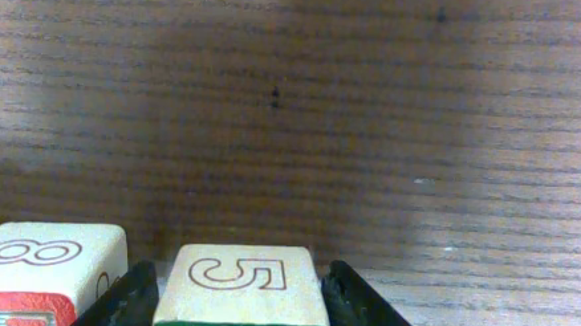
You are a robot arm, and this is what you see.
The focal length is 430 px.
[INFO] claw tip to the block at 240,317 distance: 2.5 centimetres
